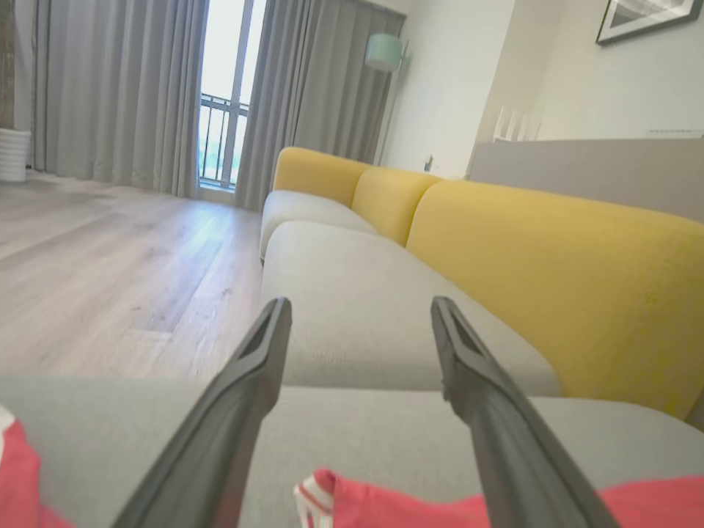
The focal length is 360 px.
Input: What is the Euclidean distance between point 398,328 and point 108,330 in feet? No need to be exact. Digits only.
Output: 3
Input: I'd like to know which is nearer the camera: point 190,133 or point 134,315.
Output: point 134,315
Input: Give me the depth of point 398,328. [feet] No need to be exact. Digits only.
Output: 2
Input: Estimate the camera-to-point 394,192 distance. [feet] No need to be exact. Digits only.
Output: 6
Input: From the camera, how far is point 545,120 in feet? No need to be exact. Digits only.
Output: 6
